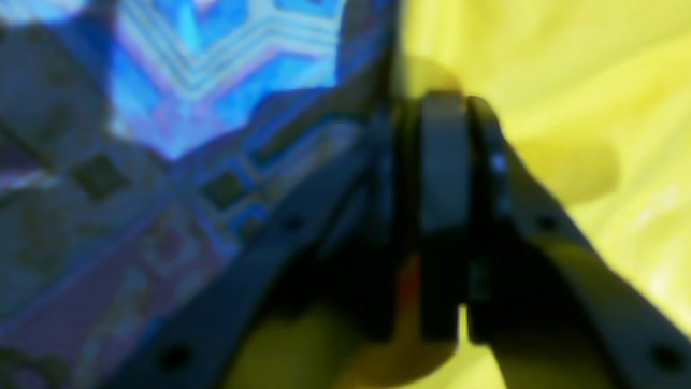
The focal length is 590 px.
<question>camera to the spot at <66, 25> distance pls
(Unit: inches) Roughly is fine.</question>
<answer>Maybe 4 in.</answer>
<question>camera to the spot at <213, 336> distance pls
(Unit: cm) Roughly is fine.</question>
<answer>Approximately 7 cm.</answer>
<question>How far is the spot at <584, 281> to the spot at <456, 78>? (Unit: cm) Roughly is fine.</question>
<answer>Roughly 6 cm.</answer>
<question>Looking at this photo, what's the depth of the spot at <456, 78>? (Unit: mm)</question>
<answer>122 mm from the camera.</answer>
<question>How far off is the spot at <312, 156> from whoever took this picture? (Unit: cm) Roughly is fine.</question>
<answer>It's about 13 cm away.</answer>
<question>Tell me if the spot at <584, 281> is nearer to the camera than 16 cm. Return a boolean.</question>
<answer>True</answer>
